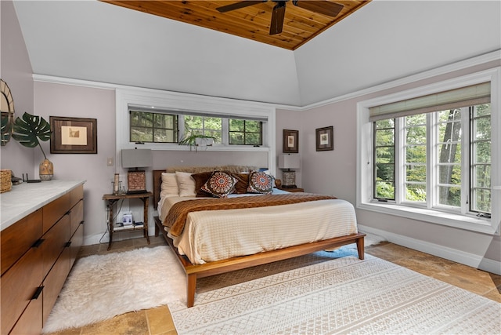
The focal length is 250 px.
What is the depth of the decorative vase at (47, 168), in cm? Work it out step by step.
Edges: (46, 158), (46, 180)
True span ~ 25.2 cm
Apparent span = 180 - 158 = 22 px
Distance = focal length * true span / apparent span = 250 * 25.2 / 22 = 286.4 cm
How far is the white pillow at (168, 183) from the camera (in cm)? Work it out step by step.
Edges: (168, 172), (168, 196)
True span ~ 35.3 cm
Apparent span = 196 - 172 = 24 px
Distance = focal length * true span / apparent span = 250 * 35.3 / 24 = 367.7 cm
